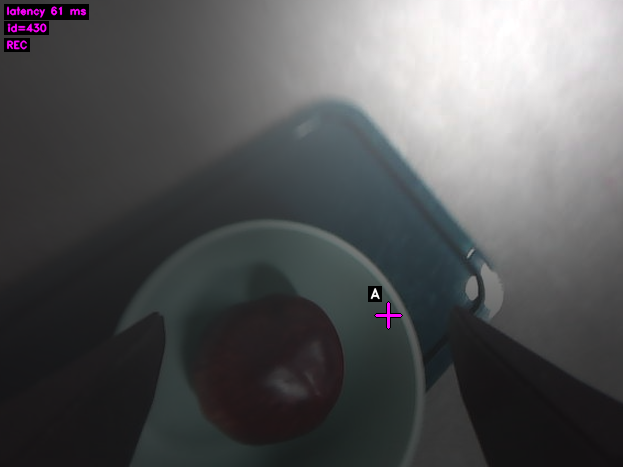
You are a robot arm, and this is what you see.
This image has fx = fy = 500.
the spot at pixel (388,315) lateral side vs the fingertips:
right
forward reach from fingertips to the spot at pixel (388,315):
85 mm
